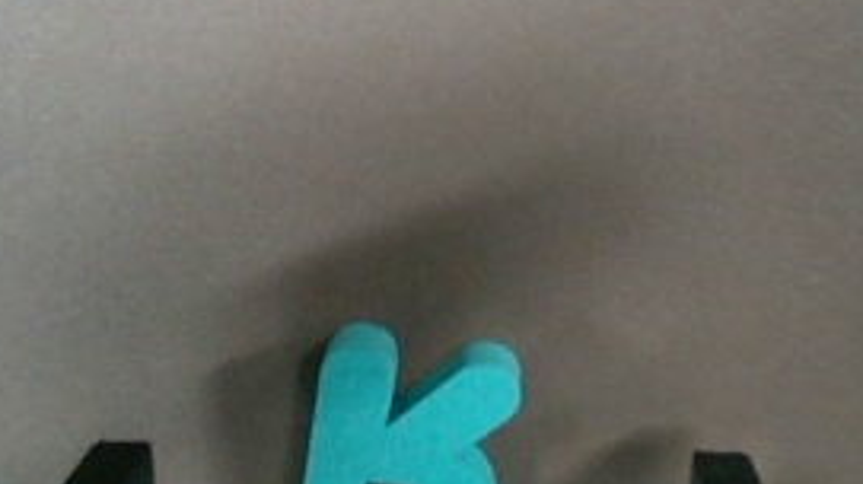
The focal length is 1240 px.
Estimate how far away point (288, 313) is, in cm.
16.0
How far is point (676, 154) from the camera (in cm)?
15.5
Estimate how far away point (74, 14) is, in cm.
15.0
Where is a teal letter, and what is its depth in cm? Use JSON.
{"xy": [412, 447], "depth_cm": 15.7}
